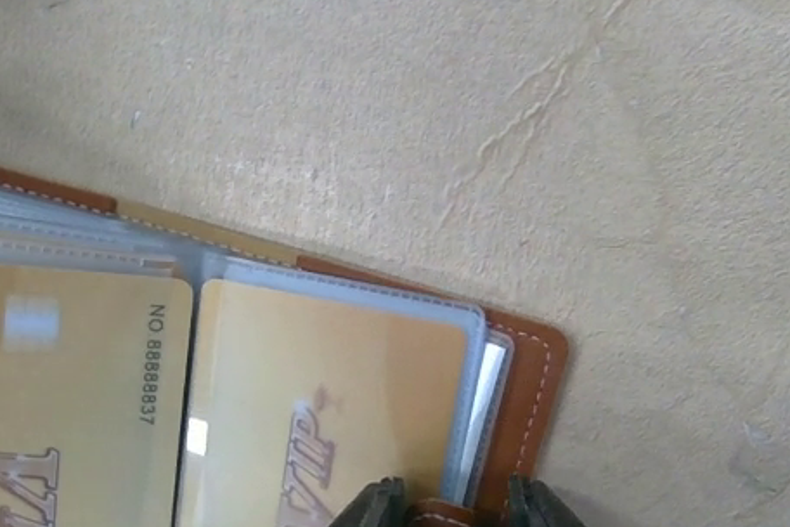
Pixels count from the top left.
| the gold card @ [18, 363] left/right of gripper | left |
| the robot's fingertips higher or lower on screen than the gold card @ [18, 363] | lower |
